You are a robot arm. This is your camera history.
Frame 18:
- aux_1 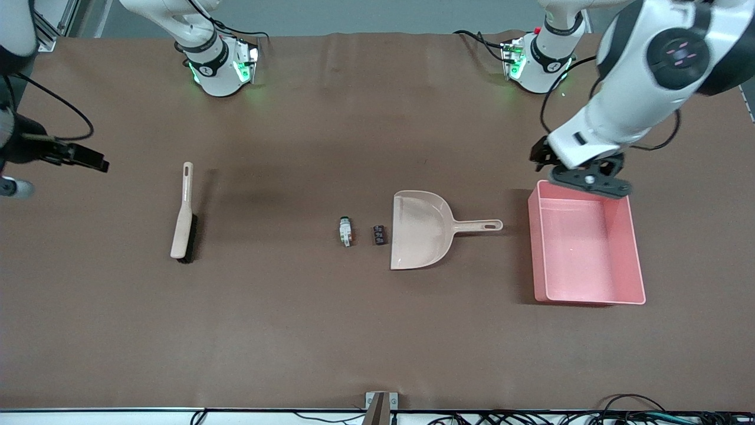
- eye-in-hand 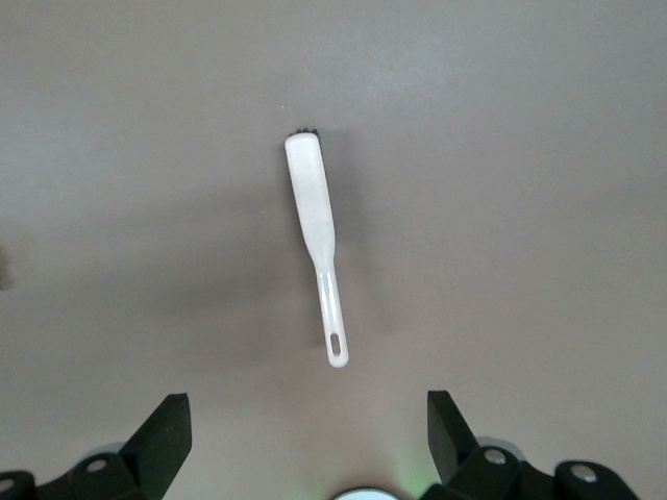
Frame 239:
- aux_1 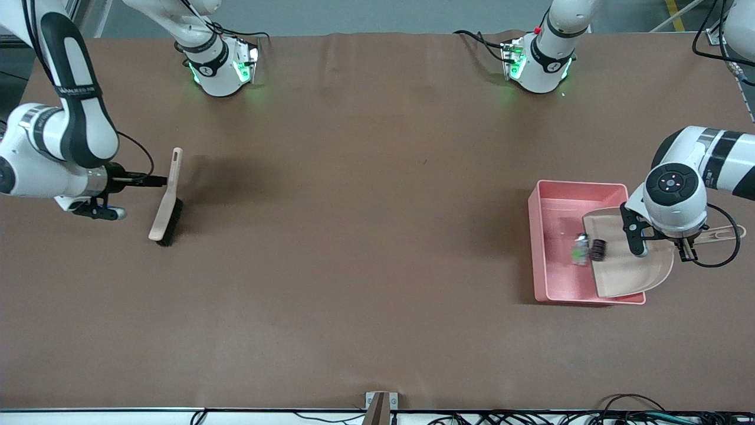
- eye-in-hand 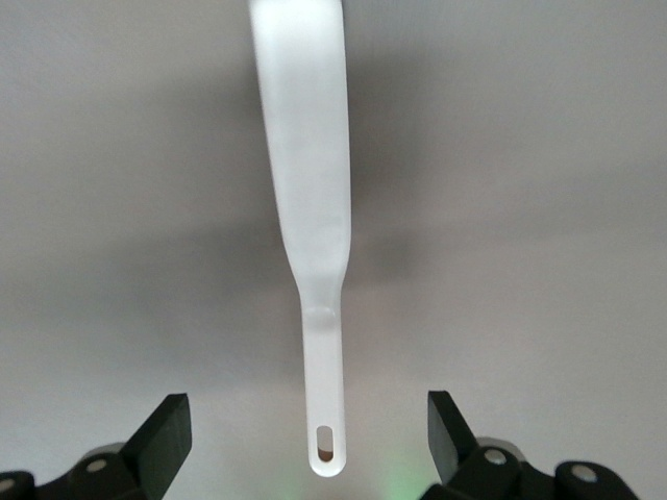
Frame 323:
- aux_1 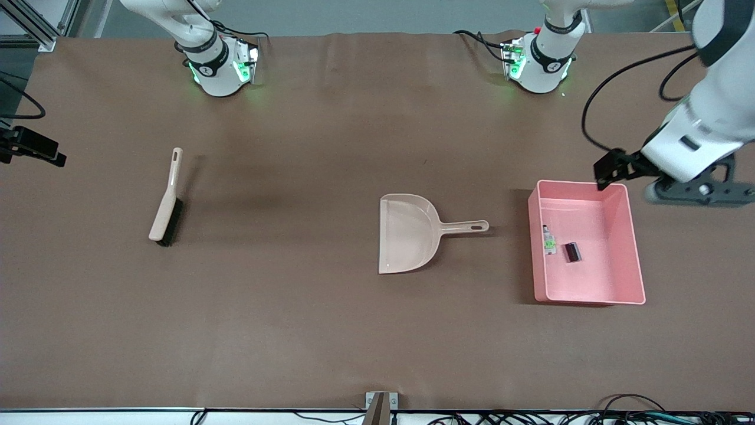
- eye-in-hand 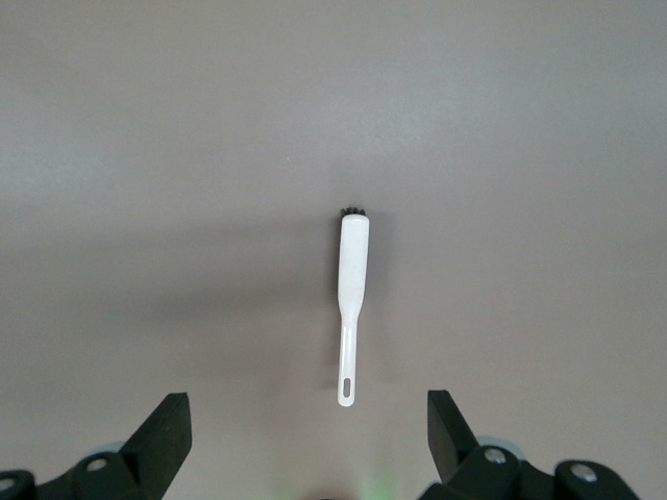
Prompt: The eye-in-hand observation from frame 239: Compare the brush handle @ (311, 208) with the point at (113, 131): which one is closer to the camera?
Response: The brush handle @ (311, 208)

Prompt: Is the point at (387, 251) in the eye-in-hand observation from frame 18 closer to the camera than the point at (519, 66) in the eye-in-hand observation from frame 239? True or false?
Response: False

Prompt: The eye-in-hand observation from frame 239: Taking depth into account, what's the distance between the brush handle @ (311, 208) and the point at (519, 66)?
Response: ~135 mm

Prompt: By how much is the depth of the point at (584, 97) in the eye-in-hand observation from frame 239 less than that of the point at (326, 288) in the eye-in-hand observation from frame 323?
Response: 418 mm

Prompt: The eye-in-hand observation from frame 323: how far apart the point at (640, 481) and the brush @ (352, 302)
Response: ~630 mm

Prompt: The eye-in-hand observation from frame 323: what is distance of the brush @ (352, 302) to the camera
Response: ~591 mm

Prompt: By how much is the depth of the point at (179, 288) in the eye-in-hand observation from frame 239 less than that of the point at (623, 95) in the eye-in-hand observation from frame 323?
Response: 264 mm

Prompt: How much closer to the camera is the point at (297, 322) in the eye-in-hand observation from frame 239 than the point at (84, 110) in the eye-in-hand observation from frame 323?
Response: 260 mm

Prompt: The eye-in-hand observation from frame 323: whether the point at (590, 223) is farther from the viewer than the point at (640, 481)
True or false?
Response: False

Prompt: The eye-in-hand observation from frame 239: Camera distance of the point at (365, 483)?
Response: ~425 mm

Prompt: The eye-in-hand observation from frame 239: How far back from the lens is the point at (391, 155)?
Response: ~245 mm

